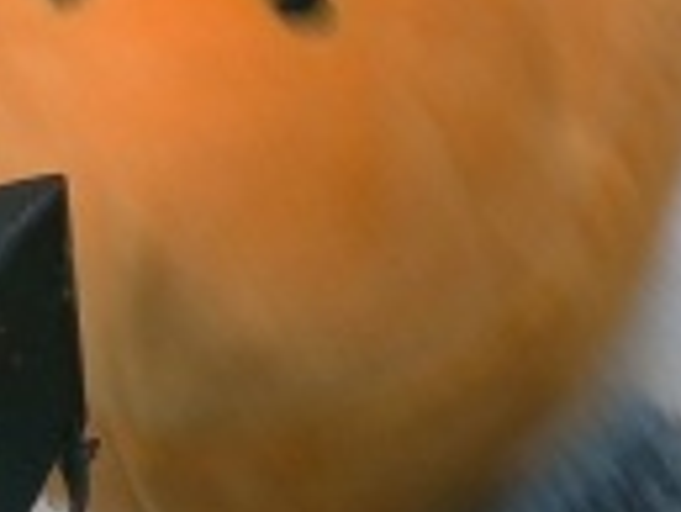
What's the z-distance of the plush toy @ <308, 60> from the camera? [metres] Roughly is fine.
0.14 m

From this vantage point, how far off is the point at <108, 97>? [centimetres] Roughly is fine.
13 cm

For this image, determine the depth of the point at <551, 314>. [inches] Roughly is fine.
6 in

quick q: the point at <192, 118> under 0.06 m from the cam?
no

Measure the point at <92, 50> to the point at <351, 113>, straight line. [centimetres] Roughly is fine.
3 cm

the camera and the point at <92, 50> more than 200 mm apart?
no

